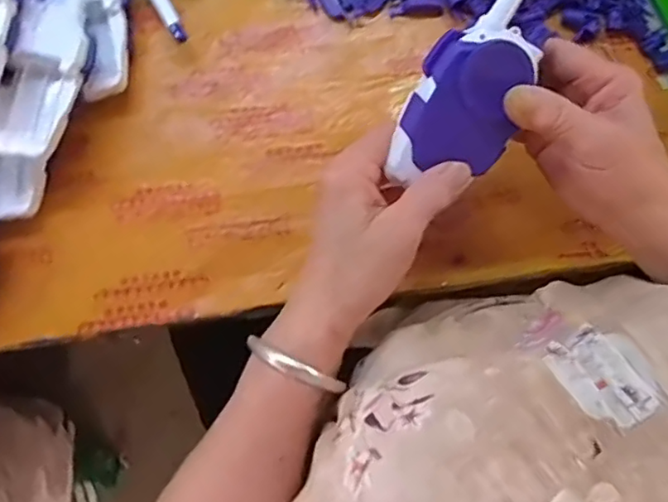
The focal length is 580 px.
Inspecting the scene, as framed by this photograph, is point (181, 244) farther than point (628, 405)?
Yes

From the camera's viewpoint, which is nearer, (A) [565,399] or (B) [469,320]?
(A) [565,399]

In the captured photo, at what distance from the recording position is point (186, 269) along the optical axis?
1.398 feet

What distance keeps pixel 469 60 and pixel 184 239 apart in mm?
239

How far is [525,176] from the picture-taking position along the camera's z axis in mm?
431

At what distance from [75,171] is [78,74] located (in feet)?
0.26

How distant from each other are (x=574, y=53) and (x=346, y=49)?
176 mm

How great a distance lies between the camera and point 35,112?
0.38 meters

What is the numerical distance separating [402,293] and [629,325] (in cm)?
16.2

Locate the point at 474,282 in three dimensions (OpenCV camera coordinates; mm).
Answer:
(102, 19, 427)

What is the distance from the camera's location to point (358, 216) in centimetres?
31.9

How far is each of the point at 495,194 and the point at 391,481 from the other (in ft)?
0.81

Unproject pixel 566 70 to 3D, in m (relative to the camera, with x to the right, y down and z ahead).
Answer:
(0.139, -0.109, 0.334)

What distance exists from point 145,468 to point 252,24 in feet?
2.98

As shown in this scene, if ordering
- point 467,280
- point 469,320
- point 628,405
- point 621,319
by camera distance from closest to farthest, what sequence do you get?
1. point 628,405
2. point 621,319
3. point 469,320
4. point 467,280

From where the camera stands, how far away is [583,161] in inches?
12.50

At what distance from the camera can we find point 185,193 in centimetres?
43.0

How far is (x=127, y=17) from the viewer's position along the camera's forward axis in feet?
1.38

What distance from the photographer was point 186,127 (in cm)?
43.5

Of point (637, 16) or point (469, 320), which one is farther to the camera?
point (637, 16)

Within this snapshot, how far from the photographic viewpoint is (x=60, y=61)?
14.74 inches

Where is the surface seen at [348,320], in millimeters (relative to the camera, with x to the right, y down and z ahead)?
(8, 35, 324)

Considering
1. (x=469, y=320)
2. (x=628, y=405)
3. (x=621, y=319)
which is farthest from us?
(x=469, y=320)
